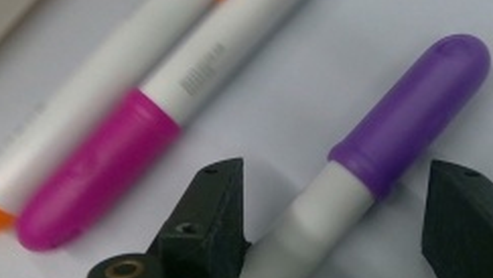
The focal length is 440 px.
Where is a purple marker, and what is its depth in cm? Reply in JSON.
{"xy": [431, 94], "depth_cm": 11.0}
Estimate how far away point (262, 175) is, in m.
0.120
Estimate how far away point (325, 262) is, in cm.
11.4
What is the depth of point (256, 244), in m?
0.108
